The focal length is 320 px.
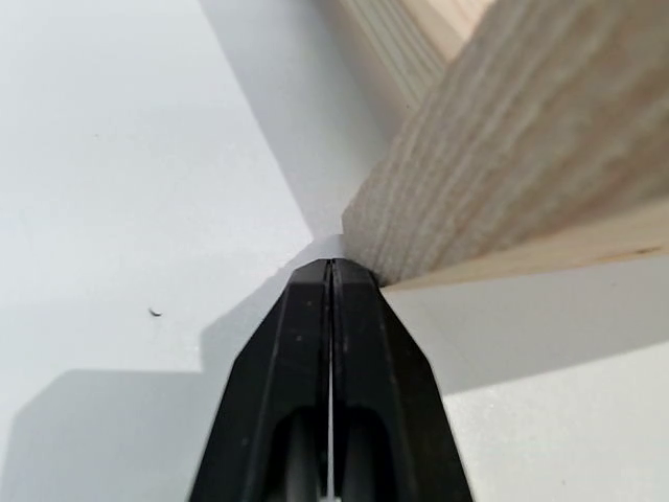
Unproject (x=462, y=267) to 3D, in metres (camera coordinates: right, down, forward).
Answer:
(0.026, 0.001, 0.063)

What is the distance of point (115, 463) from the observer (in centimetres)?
8.0

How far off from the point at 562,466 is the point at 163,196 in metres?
0.149

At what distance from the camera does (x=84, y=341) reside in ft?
0.289

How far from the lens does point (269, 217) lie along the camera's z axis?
110 mm

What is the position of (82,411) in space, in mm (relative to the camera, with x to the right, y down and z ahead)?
(-65, 40, 82)

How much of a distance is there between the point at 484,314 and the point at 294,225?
0.232 feet

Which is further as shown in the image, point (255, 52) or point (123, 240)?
point (255, 52)

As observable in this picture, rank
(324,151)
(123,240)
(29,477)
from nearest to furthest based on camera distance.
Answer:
1. (29,477)
2. (123,240)
3. (324,151)

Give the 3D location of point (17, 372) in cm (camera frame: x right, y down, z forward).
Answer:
(-8.3, 3.0, 8.3)

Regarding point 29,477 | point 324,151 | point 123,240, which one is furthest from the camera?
point 324,151

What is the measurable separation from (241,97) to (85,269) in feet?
0.277

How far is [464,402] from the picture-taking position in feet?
0.309

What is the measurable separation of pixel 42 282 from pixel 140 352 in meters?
0.036

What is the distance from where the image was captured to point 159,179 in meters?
0.109

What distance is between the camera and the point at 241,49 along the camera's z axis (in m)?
0.138

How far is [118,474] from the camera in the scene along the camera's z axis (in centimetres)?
8.0

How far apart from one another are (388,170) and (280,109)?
0.257ft

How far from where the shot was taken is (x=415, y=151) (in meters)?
0.064

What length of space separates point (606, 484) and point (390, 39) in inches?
6.01

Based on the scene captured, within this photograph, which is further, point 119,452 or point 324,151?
point 324,151

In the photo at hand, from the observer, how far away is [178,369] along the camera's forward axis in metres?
0.089
